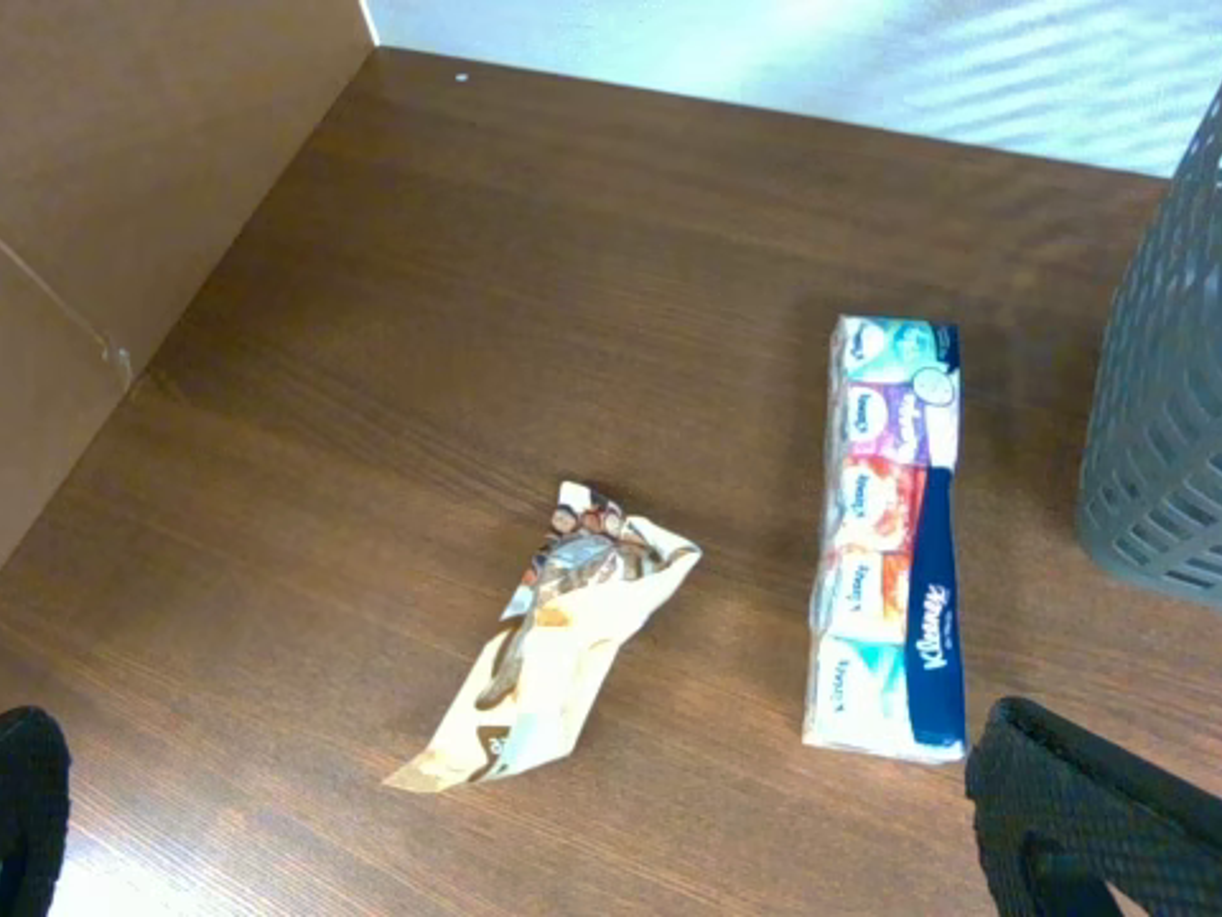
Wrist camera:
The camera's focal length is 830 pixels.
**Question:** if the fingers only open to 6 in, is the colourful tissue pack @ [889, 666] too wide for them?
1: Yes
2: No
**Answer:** 2: No

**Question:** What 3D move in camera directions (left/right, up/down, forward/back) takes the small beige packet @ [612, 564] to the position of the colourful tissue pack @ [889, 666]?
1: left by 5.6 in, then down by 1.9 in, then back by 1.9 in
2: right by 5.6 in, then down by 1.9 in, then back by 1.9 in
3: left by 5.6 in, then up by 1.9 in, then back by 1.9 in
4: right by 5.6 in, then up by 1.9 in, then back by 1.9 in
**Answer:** 2: right by 5.6 in, then down by 1.9 in, then back by 1.9 in

